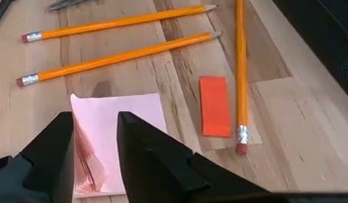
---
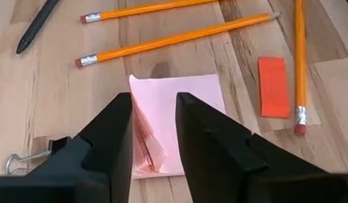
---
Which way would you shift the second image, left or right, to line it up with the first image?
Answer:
left
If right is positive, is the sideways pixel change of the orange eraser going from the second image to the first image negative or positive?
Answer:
negative
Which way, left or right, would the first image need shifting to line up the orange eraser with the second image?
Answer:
right
